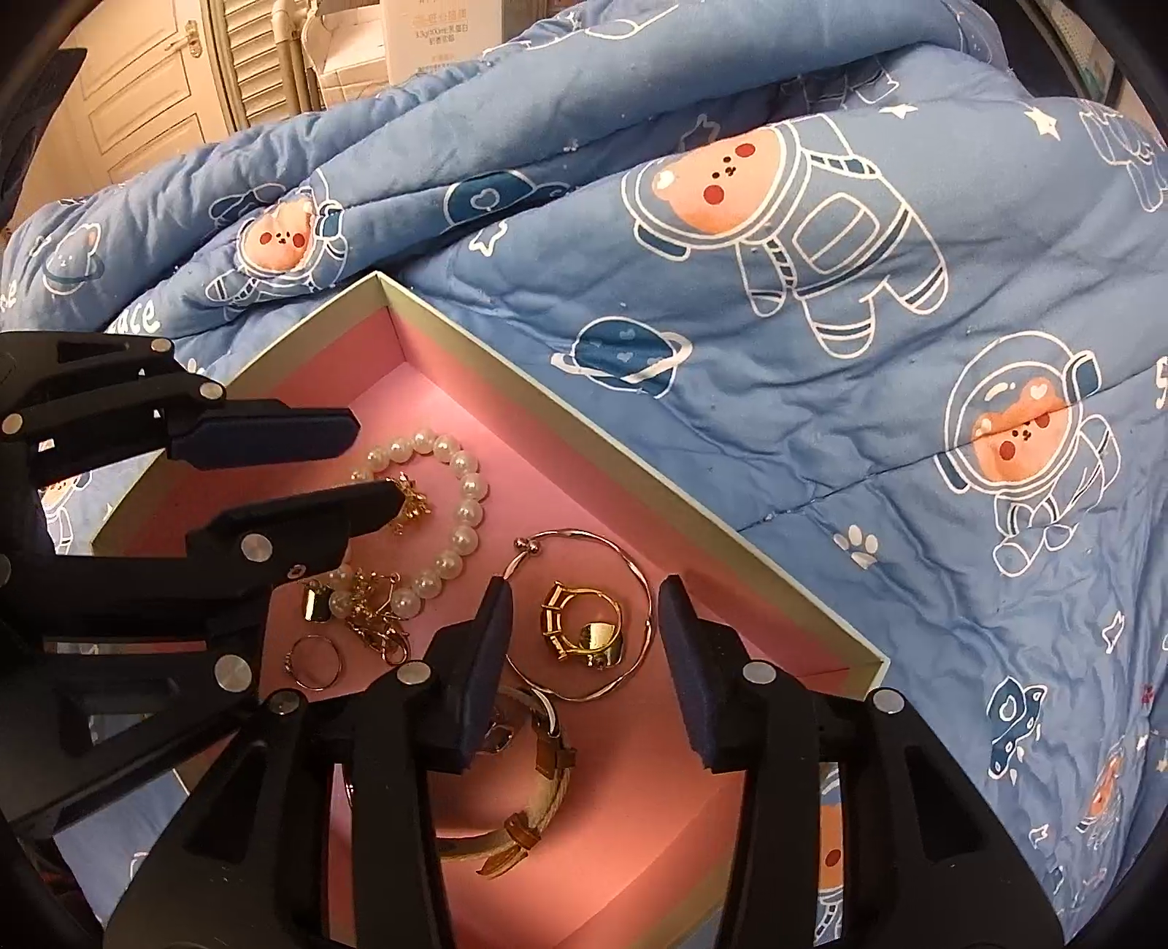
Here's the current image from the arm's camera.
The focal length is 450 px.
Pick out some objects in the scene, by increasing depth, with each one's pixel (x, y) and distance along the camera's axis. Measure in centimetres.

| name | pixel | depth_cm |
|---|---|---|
| brown leather bracelet | [504, 848] | 8.5 |
| pink jewelry box | [636, 852] | 9.9 |
| gold charm jewelry | [371, 617] | 12.6 |
| gold charm jewelry | [600, 644] | 12.8 |
| white pearl bracelet | [407, 598] | 12.9 |
| gold ring | [526, 547] | 14.2 |

